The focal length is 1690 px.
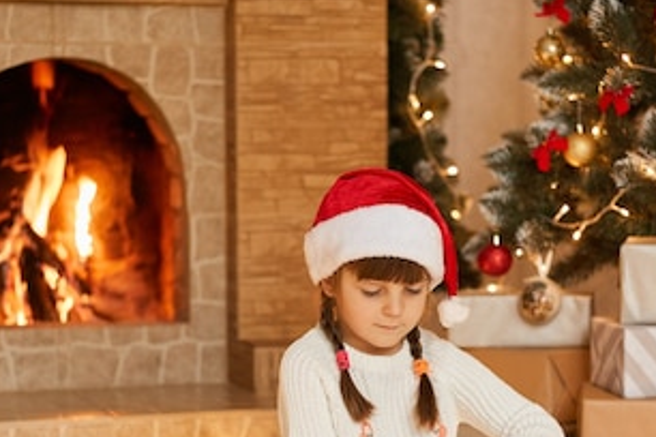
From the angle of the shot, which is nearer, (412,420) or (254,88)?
(412,420)

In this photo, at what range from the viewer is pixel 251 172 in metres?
5.21

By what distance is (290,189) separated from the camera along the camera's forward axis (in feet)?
17.2

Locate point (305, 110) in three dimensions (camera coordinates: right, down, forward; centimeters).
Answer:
(-7, -33, 524)

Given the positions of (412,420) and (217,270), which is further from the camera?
(217,270)

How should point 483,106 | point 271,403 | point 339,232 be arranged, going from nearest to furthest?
point 339,232, point 271,403, point 483,106

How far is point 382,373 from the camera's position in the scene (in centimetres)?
317

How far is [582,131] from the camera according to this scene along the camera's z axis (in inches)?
185

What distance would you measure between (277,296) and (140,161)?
0.67 metres

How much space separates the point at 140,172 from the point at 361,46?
2.74 feet

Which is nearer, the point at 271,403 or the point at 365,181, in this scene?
the point at 365,181

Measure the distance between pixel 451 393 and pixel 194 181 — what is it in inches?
87.3

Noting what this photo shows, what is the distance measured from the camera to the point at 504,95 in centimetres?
652

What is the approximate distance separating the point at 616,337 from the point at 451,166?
1.54 m

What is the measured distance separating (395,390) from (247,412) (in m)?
1.52

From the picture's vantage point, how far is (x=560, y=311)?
4480 millimetres

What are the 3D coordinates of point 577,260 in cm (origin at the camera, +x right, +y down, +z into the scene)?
(71, 12, 482)

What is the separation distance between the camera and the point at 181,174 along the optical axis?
17.5 feet

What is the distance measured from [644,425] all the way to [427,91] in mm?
1828

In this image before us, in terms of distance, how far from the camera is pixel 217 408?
15.4 ft

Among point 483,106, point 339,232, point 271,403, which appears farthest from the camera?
point 483,106

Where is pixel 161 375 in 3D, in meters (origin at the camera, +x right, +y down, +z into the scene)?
(-0.52, 0.49, 5.29)

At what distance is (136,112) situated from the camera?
550 cm
